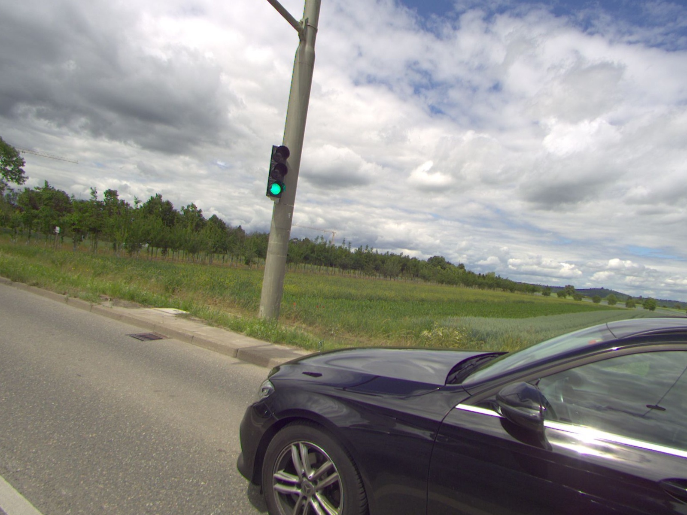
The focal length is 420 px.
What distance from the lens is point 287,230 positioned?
760 centimetres

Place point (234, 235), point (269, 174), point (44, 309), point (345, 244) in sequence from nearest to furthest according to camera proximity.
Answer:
point (269, 174) → point (44, 309) → point (234, 235) → point (345, 244)

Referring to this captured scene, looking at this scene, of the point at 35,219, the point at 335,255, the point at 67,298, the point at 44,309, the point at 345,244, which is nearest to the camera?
the point at 44,309

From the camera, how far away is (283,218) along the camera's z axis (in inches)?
297

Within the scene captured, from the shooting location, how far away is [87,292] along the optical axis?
9.77m

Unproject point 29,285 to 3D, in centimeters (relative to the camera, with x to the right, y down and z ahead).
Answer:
(-706, 62, 998)

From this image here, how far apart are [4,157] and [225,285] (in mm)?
49642

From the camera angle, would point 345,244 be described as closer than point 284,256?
No

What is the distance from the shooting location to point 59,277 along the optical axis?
11.0 metres

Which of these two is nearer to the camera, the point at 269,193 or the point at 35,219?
the point at 269,193

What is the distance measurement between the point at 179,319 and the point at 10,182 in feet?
214

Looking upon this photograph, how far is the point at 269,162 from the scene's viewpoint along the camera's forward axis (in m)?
7.18

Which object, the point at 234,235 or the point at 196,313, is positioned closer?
the point at 196,313

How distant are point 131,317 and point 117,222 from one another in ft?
123

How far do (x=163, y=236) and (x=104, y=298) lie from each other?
38.1 metres

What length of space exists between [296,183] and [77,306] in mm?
5031

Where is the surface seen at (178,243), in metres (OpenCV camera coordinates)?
(-17.01, -1.38, 44.95)

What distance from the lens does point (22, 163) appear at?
56521 mm

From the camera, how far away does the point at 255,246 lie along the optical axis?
185 feet

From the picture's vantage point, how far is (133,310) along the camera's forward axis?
8548 mm

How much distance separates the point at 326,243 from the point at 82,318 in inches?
2364

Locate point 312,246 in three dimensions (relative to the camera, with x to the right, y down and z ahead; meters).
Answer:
(-4.91, -1.62, 69.68)

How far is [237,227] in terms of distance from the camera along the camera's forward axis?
61070mm
